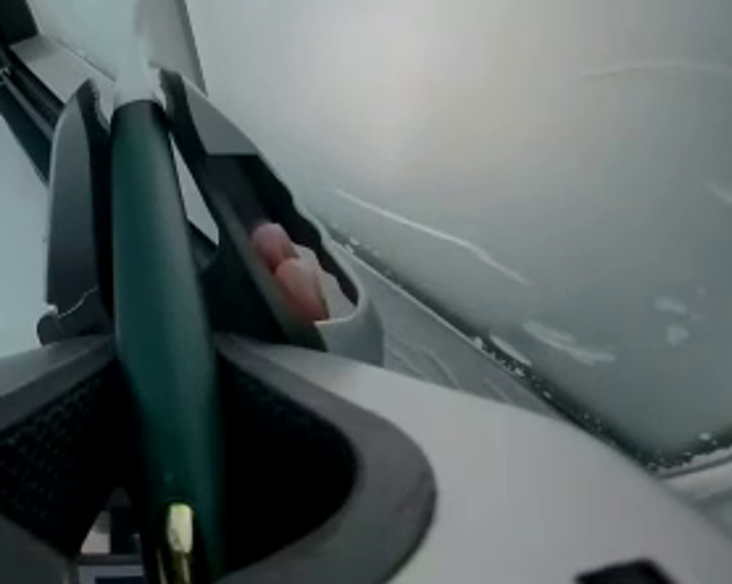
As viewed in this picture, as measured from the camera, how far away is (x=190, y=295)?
0.10 meters

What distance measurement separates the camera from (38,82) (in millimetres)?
310

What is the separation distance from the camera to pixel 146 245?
3.57 inches

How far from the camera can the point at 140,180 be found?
9.4 cm

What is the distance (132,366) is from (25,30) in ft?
1.88

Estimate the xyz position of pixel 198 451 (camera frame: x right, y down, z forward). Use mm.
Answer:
(-34, 37, 87)

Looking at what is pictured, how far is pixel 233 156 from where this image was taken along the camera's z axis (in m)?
0.12

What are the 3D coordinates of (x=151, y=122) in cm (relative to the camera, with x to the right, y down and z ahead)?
(-6.2, -4.9, 10.0)

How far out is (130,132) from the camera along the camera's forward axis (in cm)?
9.6

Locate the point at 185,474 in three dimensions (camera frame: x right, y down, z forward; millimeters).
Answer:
(-35, 43, 85)

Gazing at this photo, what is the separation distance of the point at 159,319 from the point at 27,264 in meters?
0.33

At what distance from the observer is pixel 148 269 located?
90 mm

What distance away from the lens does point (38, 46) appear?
0.33 m

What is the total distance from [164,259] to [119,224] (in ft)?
0.06

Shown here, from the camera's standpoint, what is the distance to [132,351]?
0.284 ft
